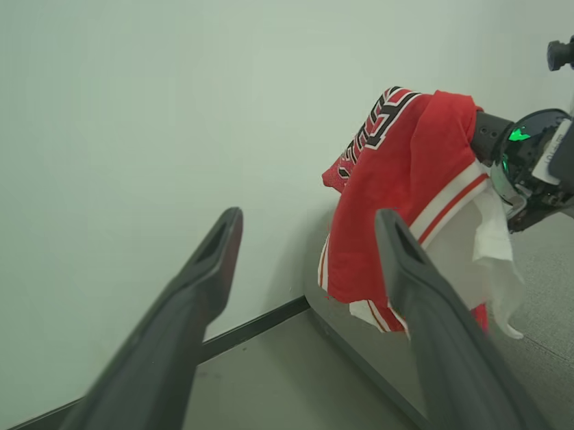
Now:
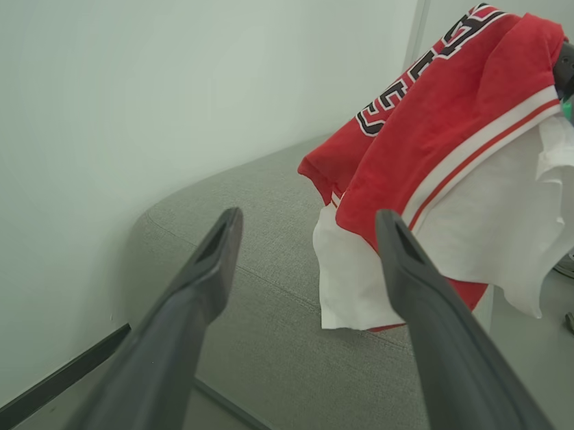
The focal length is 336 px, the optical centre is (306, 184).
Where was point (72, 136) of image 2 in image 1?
[294, 141]
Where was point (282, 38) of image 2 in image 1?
[457, 67]
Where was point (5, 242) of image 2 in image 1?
[242, 209]
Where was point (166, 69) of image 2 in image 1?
[361, 93]
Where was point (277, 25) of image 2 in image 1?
[454, 55]
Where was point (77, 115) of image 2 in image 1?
[299, 125]
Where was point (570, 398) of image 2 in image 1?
out of view
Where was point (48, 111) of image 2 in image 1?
[284, 122]
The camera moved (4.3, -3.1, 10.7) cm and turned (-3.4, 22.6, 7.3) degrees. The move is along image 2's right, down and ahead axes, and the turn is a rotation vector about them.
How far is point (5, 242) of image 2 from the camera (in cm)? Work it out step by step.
Match in image 1: (242, 209)
Lens distortion: too large to triangulate
Depth by eye ≈ 39.6 cm
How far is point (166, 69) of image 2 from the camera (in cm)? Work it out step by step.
Match in image 1: (361, 93)
Lens distortion: small
Without the rotation = (361, 93) rotated by (3.4, -22.6, -7.3) degrees = (213, 71)
Disparity in x = 213 - 166 = 47 px
Pixels from centre = 213 - 306 = -93 px
Depth = (focal length * move right - pixels from centre * move ahead) / disparity = (336 * 4.3 - (-93) * 10.7) / 47 = (1444.8 - (-995.1)) / 47 = 2439.9 / 47 = 51.9 cm
